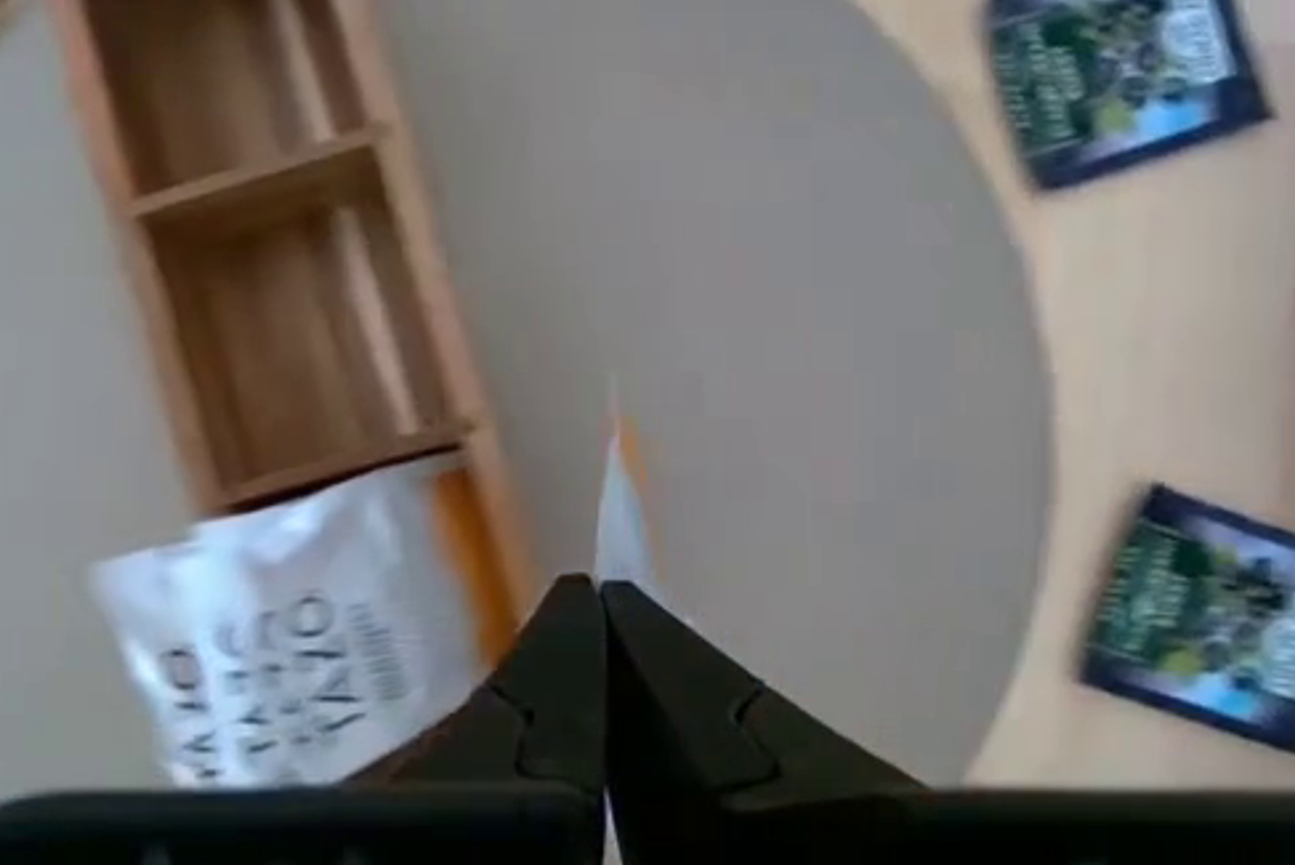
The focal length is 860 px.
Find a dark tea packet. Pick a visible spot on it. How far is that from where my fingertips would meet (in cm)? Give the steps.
Where the fingertips would meet: pixel (600, 627), depth: about 11.0 cm
Dark tea packet: pixel (1224, 605), depth: about 26.2 cm
Forward = object depth - fingertip depth = 26.2 - 11.0 = 15.2 cm
Right of the fingertips: about 20.7 cm
Down from the fingertips: about 2.1 cm
Total distance = sqrt(forward^2 + right^2 + down^2) = sqrt(15.2^2 + 20.7^2 + 2.1^2) = 25.8 cm
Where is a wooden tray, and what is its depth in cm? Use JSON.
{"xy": [232, 91], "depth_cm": 25.7}
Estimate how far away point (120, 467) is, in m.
0.264
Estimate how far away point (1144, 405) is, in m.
0.266
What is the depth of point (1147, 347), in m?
0.265
